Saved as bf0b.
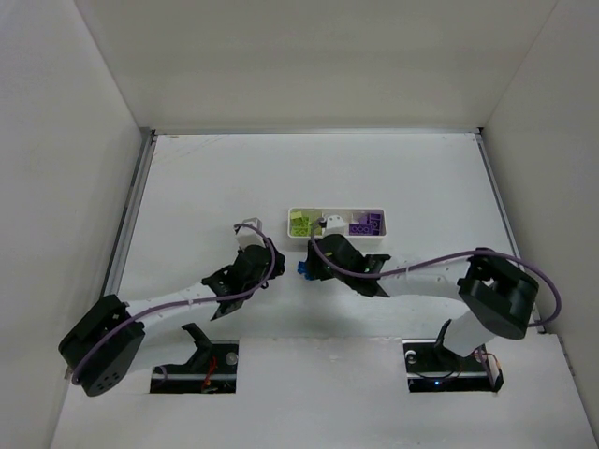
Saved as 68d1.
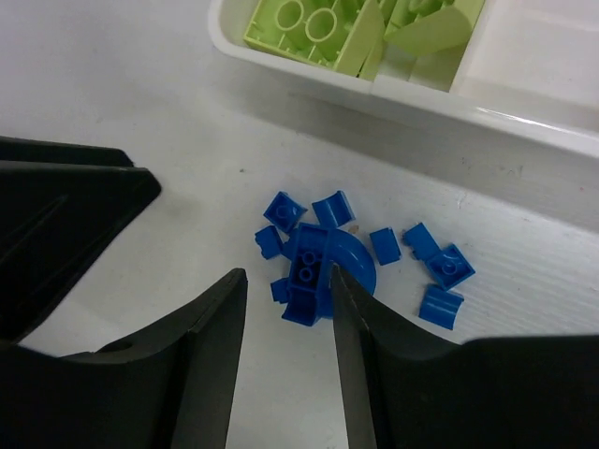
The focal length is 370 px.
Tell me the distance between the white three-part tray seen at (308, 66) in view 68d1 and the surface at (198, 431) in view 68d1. The surface at (198, 431) in view 68d1 lies at a distance from the white three-part tray seen at (308, 66) in view 68d1 of about 115mm.
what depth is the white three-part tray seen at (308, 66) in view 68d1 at The white three-part tray seen at (308, 66) in view 68d1 is at a depth of 129mm.
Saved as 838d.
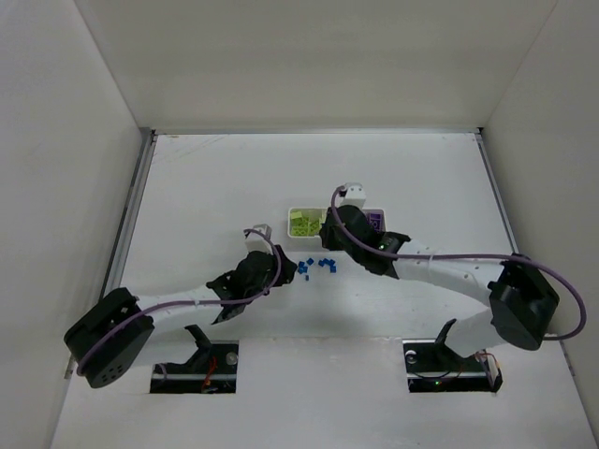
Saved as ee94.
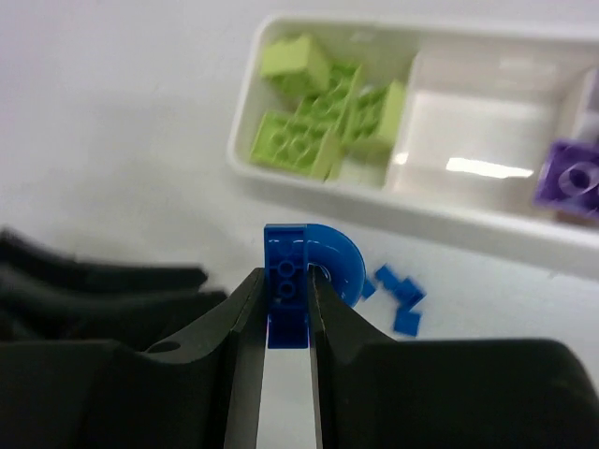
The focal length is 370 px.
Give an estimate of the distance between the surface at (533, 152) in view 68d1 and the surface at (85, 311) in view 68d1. The 3D distance between the surface at (533, 152) in view 68d1 and the surface at (85, 311) in view 68d1 comes to 274mm.
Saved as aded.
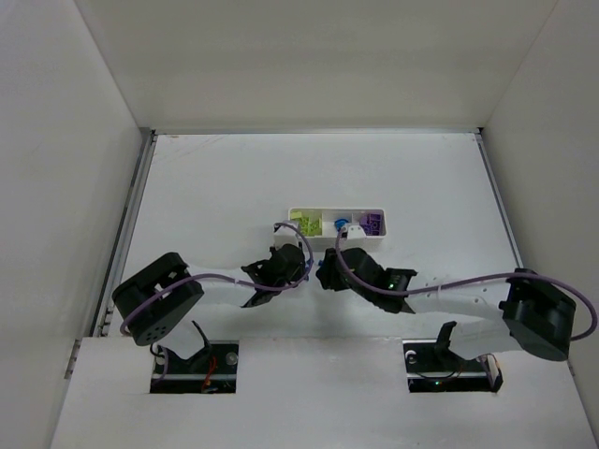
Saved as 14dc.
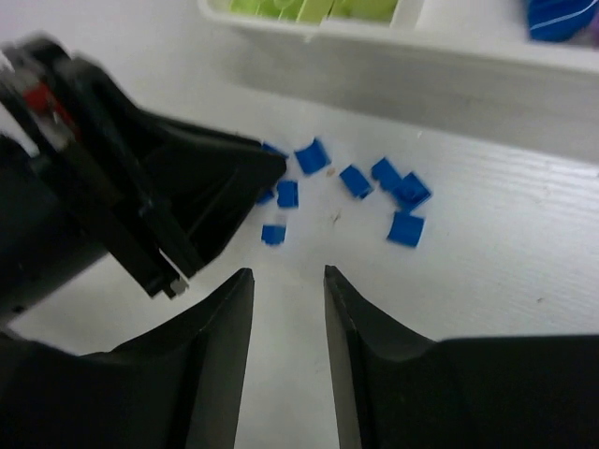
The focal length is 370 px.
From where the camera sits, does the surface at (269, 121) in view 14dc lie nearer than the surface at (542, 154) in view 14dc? No
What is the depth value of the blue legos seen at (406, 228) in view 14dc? Looking through the camera, the blue legos seen at (406, 228) in view 14dc is about 194mm away.
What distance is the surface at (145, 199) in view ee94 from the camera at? The camera is separated from the surface at (145, 199) in view ee94 by 313mm.
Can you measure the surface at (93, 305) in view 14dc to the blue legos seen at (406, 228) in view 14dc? Between the surface at (93, 305) in view 14dc and the blue legos seen at (406, 228) in view 14dc, the distance is 246mm.
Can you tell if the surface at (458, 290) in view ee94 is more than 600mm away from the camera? No
